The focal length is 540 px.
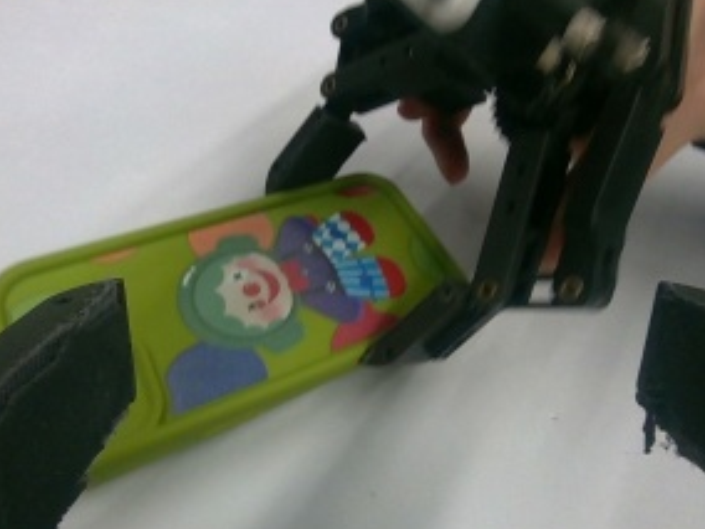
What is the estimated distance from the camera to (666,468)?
0.191m

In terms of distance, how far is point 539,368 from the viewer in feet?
0.679

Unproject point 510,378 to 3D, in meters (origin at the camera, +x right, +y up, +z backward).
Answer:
(0.059, -0.043, -0.202)

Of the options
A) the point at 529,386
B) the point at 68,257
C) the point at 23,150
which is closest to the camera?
the point at 68,257

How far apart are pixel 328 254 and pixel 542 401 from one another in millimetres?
95

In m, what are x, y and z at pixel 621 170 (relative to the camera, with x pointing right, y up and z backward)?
(0.067, 0.024, -0.136)

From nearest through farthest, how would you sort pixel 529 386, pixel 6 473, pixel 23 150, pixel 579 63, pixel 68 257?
pixel 6 473 → pixel 579 63 → pixel 68 257 → pixel 529 386 → pixel 23 150

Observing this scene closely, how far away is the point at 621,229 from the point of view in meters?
0.139

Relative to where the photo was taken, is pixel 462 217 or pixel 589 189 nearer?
pixel 589 189

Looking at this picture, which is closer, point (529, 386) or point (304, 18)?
point (529, 386)

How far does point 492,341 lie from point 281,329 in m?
0.086

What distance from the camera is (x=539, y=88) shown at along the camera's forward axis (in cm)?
14.2

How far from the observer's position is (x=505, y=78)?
14.6 centimetres

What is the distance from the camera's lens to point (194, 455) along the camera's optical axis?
0.554 feet

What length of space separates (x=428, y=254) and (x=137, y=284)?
0.102 meters

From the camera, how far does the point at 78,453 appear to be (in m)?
0.071

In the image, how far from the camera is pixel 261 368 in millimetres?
165

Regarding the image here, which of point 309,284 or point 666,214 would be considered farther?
point 666,214

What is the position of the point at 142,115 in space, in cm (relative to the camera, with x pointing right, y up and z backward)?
(-10.2, 7.2, -25.8)

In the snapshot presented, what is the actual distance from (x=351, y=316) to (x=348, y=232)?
0.115ft

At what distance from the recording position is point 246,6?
33.0cm

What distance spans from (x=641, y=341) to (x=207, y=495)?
177mm

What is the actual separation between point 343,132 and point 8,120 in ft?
0.537
